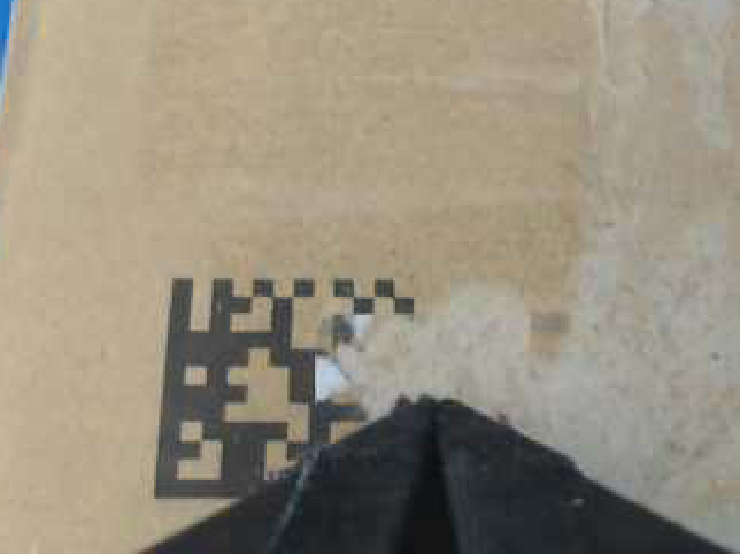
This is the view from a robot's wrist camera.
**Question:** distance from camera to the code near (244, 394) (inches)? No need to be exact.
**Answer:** 7 in

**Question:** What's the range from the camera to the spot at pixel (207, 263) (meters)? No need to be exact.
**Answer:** 0.18 m

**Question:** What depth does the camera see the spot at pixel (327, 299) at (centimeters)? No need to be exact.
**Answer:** 18 cm

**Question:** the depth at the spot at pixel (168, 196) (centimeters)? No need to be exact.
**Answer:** 19 cm

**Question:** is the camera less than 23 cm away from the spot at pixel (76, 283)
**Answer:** Yes

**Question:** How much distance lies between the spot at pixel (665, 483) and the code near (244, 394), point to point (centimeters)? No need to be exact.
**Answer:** 5 cm

